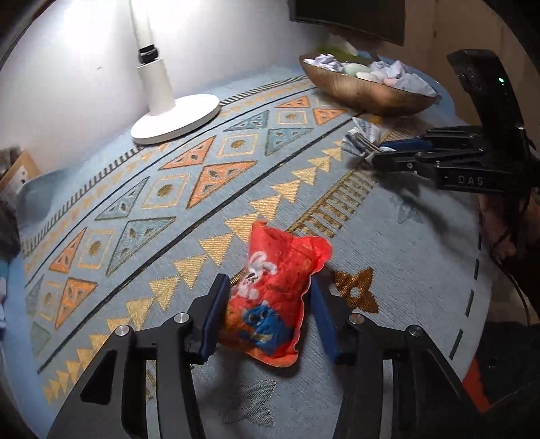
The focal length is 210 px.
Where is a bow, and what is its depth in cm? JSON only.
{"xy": [363, 137], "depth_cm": 17.9}
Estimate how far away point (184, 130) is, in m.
0.244
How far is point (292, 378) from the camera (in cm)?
9.6
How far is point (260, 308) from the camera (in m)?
0.096
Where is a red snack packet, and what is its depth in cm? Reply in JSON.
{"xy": [270, 290], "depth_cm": 10.0}
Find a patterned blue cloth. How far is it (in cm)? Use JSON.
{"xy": [169, 189], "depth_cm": 19.0}
